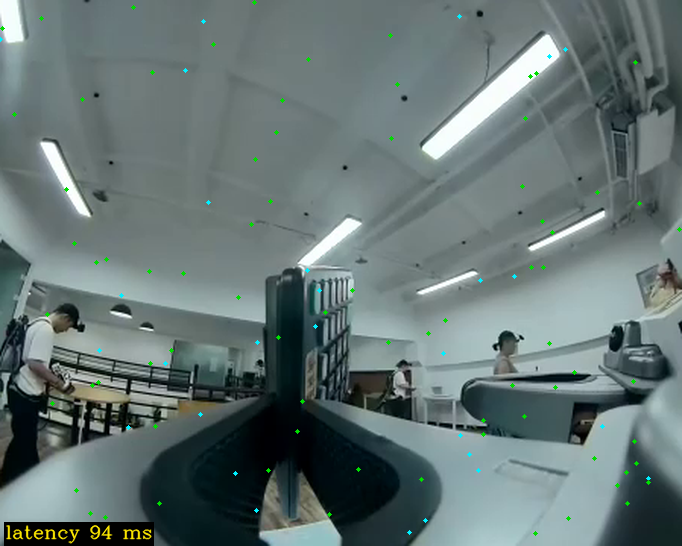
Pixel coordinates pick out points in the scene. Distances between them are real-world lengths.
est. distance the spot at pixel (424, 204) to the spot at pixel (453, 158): 0.76 metres
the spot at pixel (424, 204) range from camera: 3.23 metres
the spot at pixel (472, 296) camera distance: 5.27 metres
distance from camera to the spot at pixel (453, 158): 2.60 metres
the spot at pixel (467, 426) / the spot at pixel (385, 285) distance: 3.85 metres
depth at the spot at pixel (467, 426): 4.47 metres
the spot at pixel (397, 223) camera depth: 3.59 metres
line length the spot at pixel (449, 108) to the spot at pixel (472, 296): 4.32 metres
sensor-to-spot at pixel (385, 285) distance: 5.74 metres
